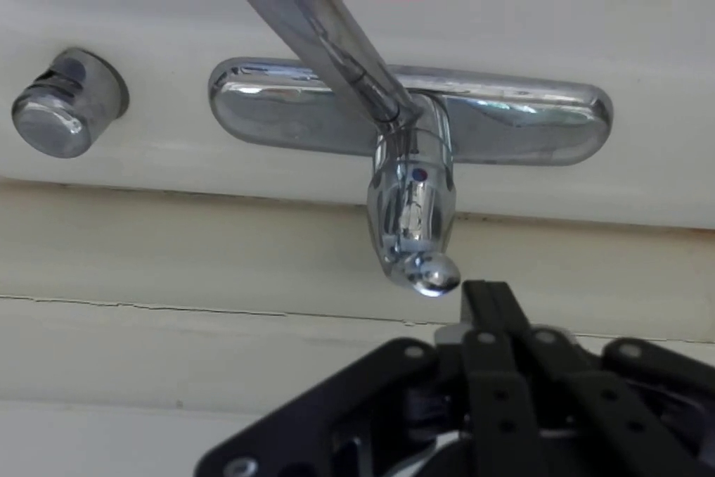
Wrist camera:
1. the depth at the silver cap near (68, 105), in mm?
I'd estimate 289 millimetres.
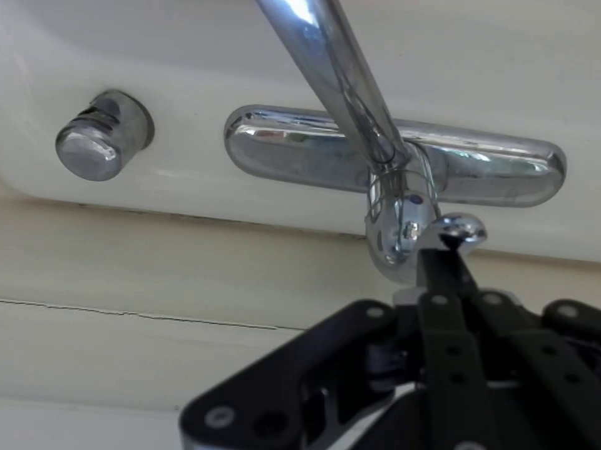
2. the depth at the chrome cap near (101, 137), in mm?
I'd estimate 295 millimetres.
